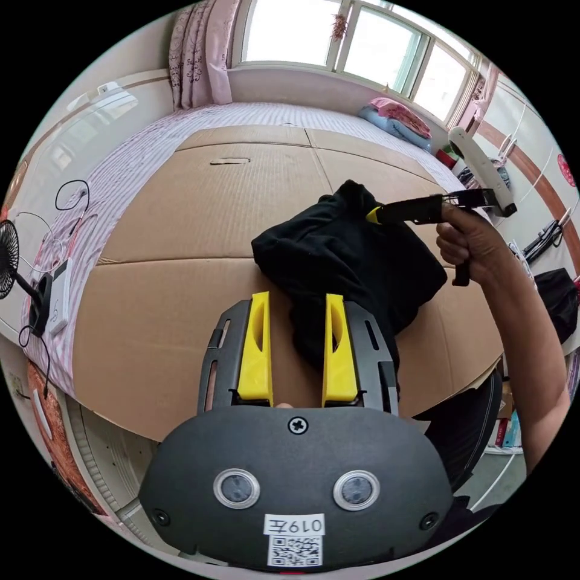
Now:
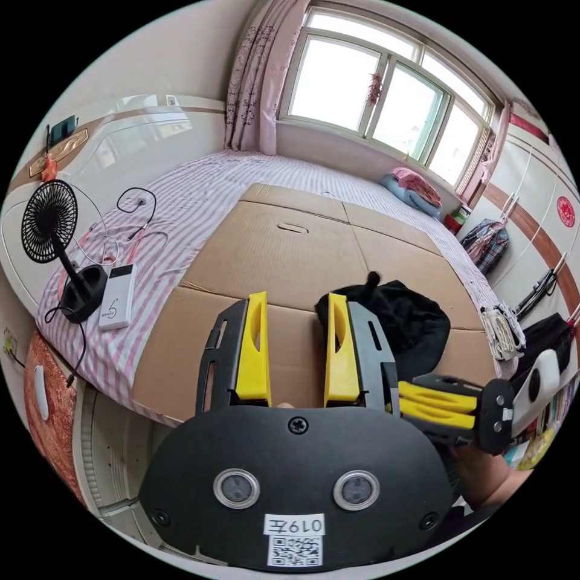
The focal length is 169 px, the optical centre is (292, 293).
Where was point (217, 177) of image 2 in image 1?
[159, 139]
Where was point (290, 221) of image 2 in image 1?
[230, 155]
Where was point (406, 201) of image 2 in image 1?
[390, 131]
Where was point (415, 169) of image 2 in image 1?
[397, 100]
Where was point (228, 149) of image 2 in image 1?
[179, 110]
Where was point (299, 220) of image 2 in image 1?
[241, 152]
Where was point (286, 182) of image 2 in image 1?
[237, 121]
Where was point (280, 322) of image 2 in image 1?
[186, 280]
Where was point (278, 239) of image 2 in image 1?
[207, 176]
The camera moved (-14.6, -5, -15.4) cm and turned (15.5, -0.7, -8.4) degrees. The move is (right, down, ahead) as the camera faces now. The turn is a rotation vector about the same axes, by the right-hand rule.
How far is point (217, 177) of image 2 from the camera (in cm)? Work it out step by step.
Match in image 1: (159, 139)
Lens distortion: too large to triangulate
Depth: about 99.4 cm
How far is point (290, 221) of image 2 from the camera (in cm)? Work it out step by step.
Match in image 1: (230, 155)
Lens distortion: too large to triangulate
Depth: about 73.6 cm
